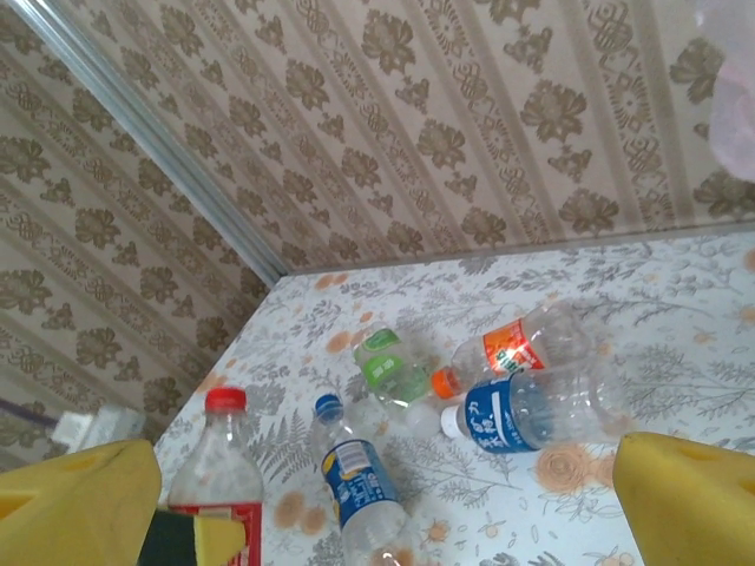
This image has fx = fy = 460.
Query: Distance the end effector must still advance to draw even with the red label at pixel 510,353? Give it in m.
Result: 0.286 m
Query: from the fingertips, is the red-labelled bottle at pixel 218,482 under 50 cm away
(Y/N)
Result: Y
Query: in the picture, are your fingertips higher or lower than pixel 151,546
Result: higher
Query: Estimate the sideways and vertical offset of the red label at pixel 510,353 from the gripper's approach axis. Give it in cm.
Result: right: 12.0 cm, down: 16.6 cm
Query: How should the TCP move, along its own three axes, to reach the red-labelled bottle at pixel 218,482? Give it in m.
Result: left: 0.108 m, down: 0.178 m, forward: 0.151 m
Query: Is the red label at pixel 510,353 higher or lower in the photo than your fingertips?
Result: higher
